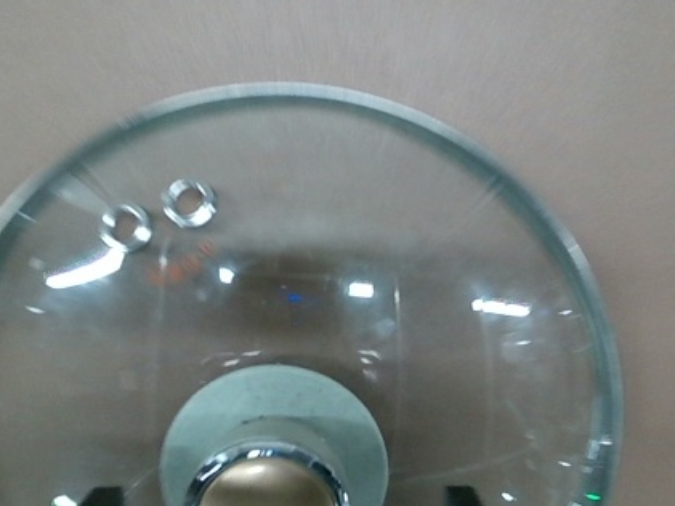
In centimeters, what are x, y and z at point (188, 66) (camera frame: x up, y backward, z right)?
(6.0, -20.1, -4.8)

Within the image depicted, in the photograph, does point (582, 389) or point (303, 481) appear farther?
point (582, 389)

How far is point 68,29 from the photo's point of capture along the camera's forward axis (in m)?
0.198

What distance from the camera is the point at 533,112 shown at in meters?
0.208

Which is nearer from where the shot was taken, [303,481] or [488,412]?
[303,481]

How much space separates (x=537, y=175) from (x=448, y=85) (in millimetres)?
43

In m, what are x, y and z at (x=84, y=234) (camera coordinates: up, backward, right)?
(0.006, -0.206, -0.085)

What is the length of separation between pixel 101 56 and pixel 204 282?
0.080 metres

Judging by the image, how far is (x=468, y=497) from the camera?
14.4cm

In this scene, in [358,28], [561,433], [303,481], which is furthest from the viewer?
[561,433]

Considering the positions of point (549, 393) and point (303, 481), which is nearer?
point (303, 481)

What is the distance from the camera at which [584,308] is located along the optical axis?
0.216 meters

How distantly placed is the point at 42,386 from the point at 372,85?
0.153 meters

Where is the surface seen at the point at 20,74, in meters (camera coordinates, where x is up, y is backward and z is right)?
(0.058, -0.199, -0.102)

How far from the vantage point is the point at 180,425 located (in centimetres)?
18.0

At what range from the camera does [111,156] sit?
203 mm

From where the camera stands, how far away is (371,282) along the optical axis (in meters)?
0.212

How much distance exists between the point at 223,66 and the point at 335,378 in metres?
0.111

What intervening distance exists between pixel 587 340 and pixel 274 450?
12.1cm

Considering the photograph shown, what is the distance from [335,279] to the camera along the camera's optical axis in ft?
0.694

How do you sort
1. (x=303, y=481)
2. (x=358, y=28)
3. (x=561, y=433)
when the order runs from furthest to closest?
(x=561, y=433), (x=358, y=28), (x=303, y=481)

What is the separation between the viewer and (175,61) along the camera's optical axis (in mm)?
200

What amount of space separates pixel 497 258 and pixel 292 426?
91 mm
